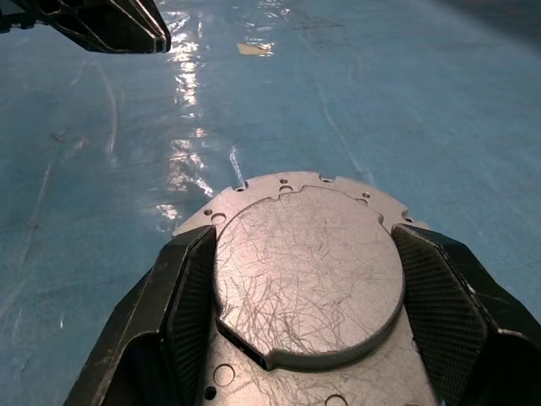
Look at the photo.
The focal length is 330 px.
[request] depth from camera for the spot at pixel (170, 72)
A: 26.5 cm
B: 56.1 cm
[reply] A
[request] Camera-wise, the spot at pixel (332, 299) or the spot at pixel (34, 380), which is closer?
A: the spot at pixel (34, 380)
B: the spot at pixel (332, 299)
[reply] B
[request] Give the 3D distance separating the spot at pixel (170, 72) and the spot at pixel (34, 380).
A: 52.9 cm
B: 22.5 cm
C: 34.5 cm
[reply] B
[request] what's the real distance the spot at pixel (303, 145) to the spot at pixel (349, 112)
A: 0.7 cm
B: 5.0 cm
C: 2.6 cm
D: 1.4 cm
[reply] B
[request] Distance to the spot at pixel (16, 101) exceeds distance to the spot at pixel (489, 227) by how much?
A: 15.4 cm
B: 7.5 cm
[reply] B
